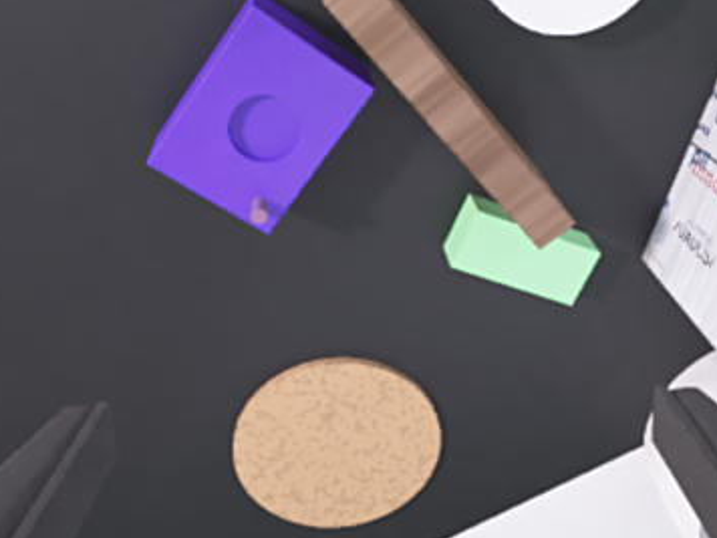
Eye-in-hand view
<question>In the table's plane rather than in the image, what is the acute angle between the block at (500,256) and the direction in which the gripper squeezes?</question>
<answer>24°</answer>
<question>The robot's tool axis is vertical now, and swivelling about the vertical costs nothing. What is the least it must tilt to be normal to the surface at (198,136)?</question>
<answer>0°</answer>
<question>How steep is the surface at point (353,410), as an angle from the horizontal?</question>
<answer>0°</answer>
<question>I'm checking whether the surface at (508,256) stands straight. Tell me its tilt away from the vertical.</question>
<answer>90°</answer>
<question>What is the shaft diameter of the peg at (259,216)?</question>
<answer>0.5 centimetres</answer>
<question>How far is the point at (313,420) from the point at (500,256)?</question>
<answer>11.1 centimetres</answer>
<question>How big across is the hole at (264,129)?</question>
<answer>2.4 centimetres</answer>
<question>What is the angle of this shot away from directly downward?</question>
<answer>29°</answer>
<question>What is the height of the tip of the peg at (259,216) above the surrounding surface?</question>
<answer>1.0 centimetres</answer>
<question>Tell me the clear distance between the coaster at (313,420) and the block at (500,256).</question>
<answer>6.0 centimetres</answer>
